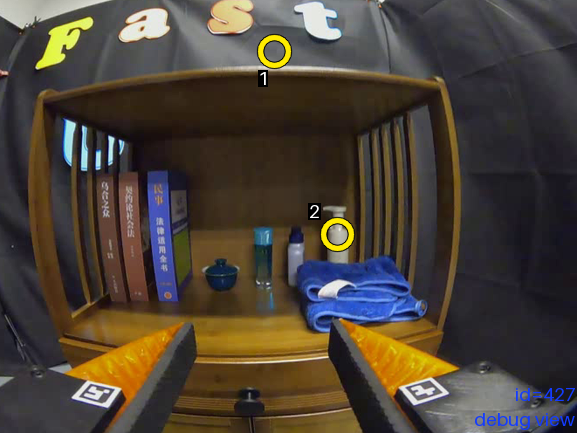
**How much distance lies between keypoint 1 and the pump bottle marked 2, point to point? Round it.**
33in

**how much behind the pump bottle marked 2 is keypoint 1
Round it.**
13in

